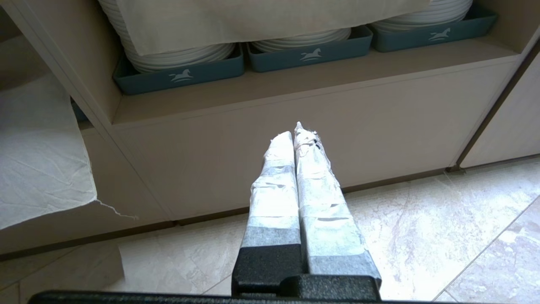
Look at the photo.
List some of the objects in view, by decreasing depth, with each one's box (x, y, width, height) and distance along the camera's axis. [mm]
1. wooden cabinet: [2, 0, 538, 223]; 570 mm
2. blue plastic tray: [370, 4, 127, 48]; 552 mm
3. blue plastic tray: [247, 26, 126, 46]; 548 mm
4. white plate stack: [251, 28, 100, 24]; 543 mm
5. blue plastic tray: [113, 44, 131, 51]; 528 mm
6. white plate stack: [372, 0, 100, 32]; 525 mm
7. white plate stack: [99, 0, 136, 73]; 521 mm
8. beige cloth: [0, 74, 97, 155]; 492 mm
9. blue plastic tray: [71, 99, 18, 23]; 491 mm
10. beige cloth: [116, 0, 314, 55]; 465 mm

